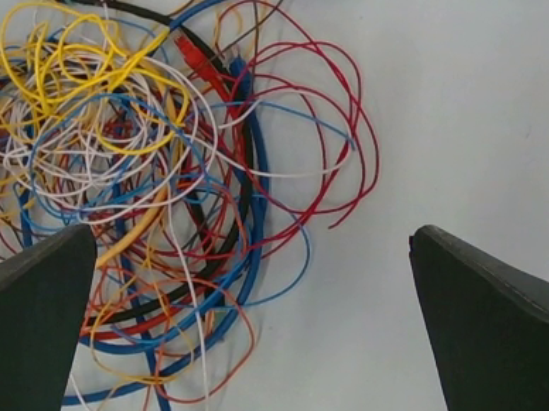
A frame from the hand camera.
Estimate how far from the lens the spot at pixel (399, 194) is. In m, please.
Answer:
About 0.354 meters from the camera.
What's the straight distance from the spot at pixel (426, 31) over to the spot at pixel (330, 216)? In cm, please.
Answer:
Roughly 13.9 centimeters in a straight line.
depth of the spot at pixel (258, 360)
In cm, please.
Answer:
The camera is 35.9 centimeters from the spot at pixel (258, 360).
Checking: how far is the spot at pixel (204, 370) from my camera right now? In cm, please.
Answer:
I'd say 32.9 centimeters.
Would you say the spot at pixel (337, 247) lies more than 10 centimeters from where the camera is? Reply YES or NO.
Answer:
YES
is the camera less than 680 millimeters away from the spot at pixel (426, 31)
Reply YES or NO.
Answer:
YES
